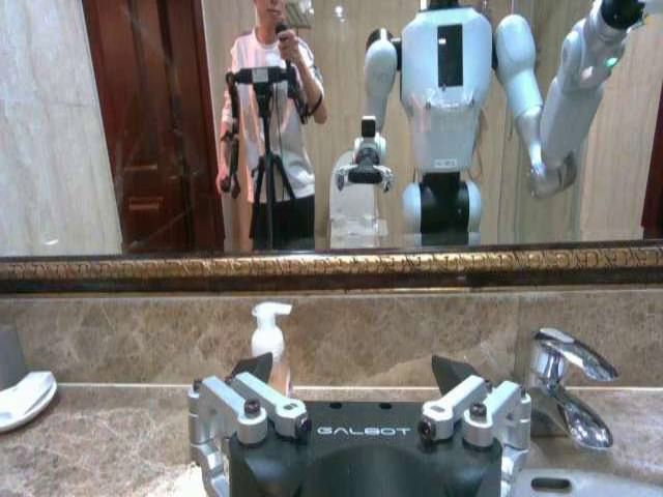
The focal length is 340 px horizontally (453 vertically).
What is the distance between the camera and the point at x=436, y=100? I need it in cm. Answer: Looks like 68.8 cm.
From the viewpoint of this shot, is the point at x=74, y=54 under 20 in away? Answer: Nope.
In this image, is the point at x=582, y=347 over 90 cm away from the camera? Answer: Nope.
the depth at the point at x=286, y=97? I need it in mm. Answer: Around 1039 mm.
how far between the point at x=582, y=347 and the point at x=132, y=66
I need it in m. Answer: Around 2.129 m.
